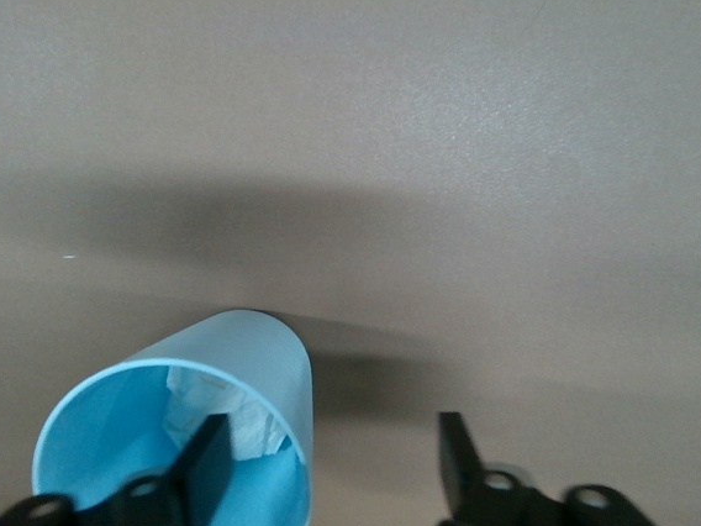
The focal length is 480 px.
how far apart the spot at (454, 348) and the spot at (169, 430)
I need it in millimetres.
About 123 mm

Please compute the straight-line distance between the spot at (259, 164) and the spot at (636, 389). I need it in millimetres.
About 189 mm

distance camera the spot at (328, 67)
I need it in millimetres.
About 186 mm

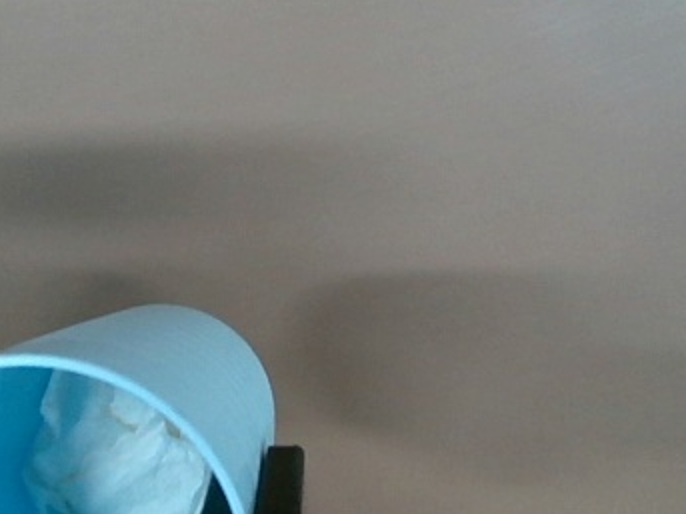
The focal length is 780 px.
how far apart the spot at (453, 177) and the spot at (535, 505)
I need it in millimetres.
About 123 mm

Please compute the straight-line distance between the spot at (409, 191) and the spot at (599, 143). I need it in millimetres.
About 64 mm

distance camera the spot at (535, 505)
I need it in millimetres.
About 287 mm

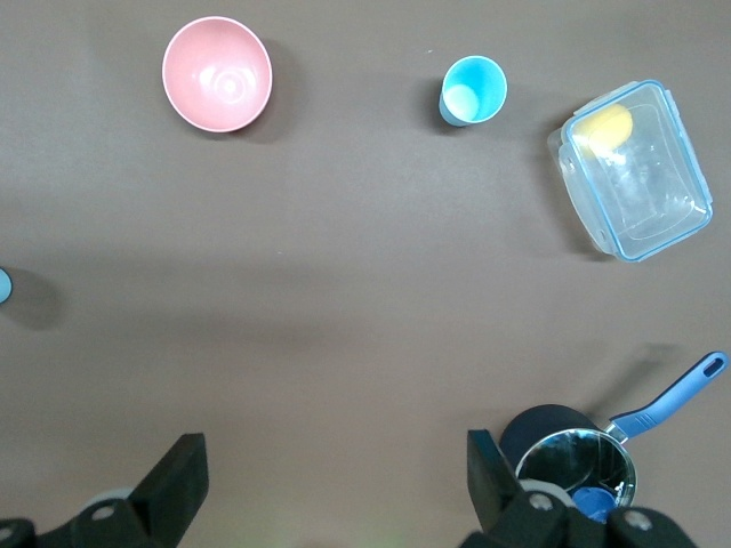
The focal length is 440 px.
how far apart the spot at (450, 356) and the spot at (634, 152)
I need it in millimetres.
About 365 mm

Please compute the straight-line distance between the spot at (549, 444) and the spot at (604, 298). I need it in millimetres.
About 223 mm

distance camera the spot at (634, 152)
I need it in millimetres.
About 560 mm

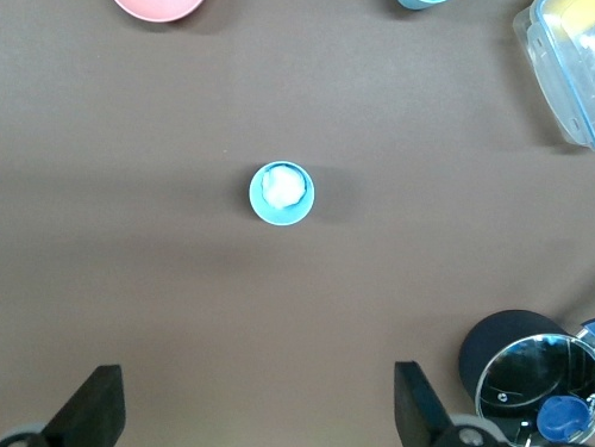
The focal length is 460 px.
how far apart the spot at (49, 410) and the spot at (400, 124)
I need it in millimetres.
About 671 mm

Please compute the straight-line distance between the spot at (221, 163) and the spot at (538, 335). I need it in millimetres.
About 464 mm

distance camera the spot at (526, 444)
I need it in millimetres.
About 613 mm

